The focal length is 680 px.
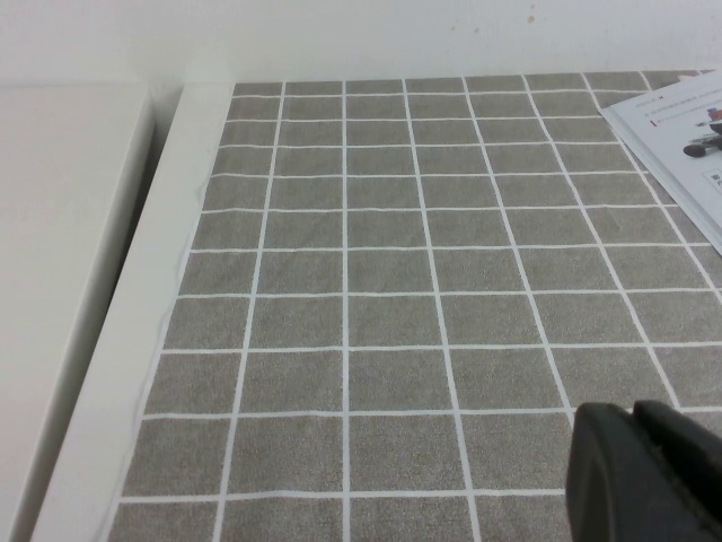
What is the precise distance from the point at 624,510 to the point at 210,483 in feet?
0.744

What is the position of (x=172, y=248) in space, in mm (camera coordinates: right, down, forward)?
(-108, -18, 398)

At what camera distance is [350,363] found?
1.073 feet

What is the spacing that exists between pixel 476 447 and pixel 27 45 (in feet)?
1.556

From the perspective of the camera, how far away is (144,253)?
394 mm

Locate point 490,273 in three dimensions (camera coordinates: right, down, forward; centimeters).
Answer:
(7.3, -0.3, 37.7)

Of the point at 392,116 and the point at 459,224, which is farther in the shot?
the point at 392,116

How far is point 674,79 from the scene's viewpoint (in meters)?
0.561

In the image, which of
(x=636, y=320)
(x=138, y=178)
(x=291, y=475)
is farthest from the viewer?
(x=138, y=178)

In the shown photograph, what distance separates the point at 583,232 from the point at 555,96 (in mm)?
182

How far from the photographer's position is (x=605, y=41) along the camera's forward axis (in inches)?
21.97

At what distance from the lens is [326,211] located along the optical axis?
42.6 cm

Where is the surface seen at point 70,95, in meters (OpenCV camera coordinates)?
(-0.232, -0.149, 0.555)

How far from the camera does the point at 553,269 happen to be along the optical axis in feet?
1.243

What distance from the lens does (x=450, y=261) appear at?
15.18 inches

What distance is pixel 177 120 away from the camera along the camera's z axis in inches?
20.45

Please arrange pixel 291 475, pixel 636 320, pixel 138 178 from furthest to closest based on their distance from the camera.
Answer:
pixel 138 178
pixel 636 320
pixel 291 475

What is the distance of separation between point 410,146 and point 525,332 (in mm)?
197

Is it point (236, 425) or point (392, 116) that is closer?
point (236, 425)

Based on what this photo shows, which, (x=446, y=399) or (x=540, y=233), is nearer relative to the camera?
(x=446, y=399)

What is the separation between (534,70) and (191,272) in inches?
13.85

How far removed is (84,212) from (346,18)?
0.834ft

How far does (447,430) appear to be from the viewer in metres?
0.296
